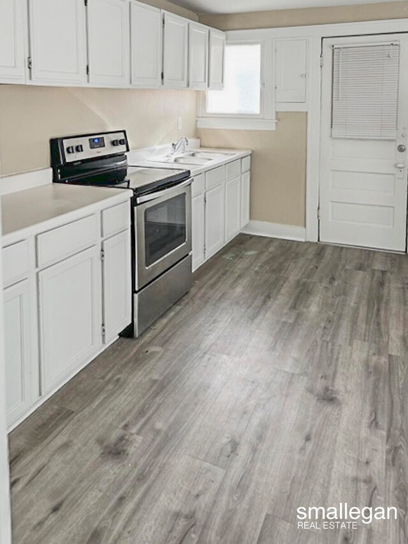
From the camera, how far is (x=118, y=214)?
2.96 metres

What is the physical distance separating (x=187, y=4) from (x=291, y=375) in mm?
3606

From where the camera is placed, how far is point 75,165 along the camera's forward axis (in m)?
3.49

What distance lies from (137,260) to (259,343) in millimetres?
893

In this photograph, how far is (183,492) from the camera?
203 cm

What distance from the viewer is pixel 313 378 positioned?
289 cm

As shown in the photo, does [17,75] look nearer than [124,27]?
Yes

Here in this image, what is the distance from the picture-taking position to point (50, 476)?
2104 mm

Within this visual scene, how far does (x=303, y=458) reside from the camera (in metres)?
2.24

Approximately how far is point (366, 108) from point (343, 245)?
132 centimetres

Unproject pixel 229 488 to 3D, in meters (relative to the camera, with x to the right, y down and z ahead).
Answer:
(0.10, 0.82, 2.06)

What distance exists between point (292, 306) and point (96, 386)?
65.6 inches

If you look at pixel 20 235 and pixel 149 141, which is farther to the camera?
pixel 149 141

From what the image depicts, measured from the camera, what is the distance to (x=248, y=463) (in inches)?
86.8

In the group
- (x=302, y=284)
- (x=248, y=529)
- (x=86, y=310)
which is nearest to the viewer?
(x=248, y=529)

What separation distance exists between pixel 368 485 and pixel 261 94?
419 cm

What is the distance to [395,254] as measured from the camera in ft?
17.0

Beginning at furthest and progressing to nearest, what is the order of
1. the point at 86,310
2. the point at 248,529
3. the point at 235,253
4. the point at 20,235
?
the point at 235,253
the point at 86,310
the point at 20,235
the point at 248,529

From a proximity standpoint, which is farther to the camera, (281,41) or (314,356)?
(281,41)

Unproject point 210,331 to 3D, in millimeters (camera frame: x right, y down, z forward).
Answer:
(43, 381, 3449)

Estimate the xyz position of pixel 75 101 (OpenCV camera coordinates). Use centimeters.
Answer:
(-84, -112, 356)

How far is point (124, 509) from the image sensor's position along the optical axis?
194 centimetres

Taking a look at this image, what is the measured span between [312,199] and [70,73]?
10.2ft
